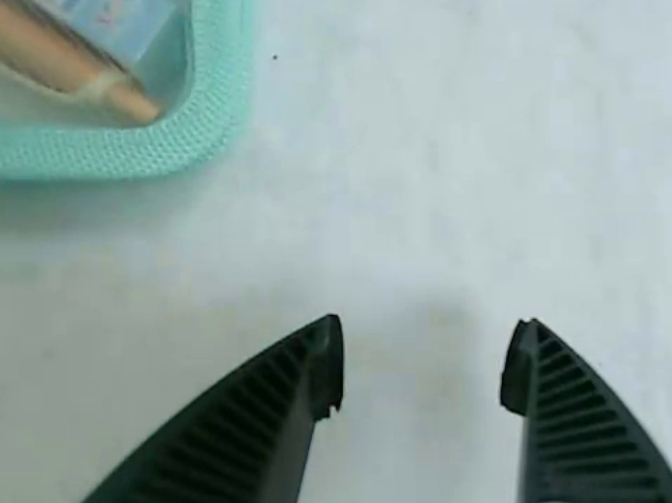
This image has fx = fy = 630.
**Question:** Which object lies further away from the lens, point [558, 467] or point [643, 151]?
[A] point [558, 467]
[B] point [643, 151]
**Answer:** B

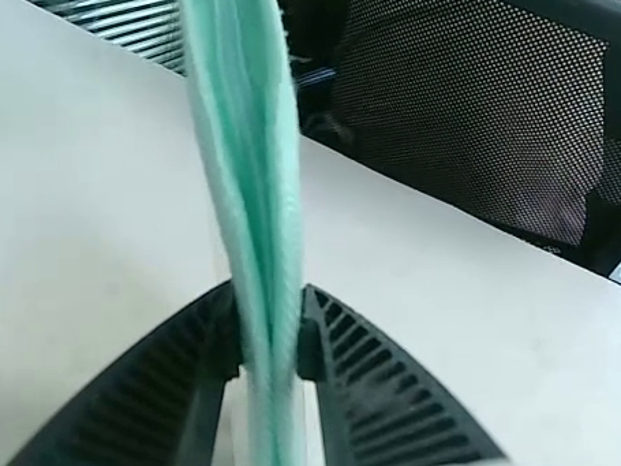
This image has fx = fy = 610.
**Question:** Which object lies further away from the lens, point [332, 252] or point [352, 192]?
[A] point [332, 252]
[B] point [352, 192]
**Answer:** B

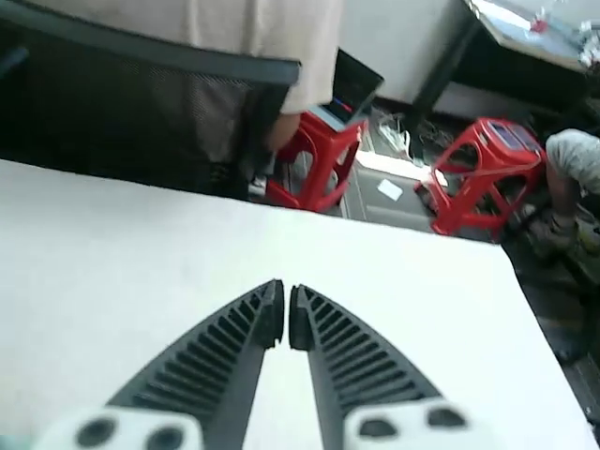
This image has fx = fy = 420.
**Question:** Which object lies further away from the lens, point [262, 429] or point [210, 52]?
[A] point [262, 429]
[B] point [210, 52]
**Answer:** B

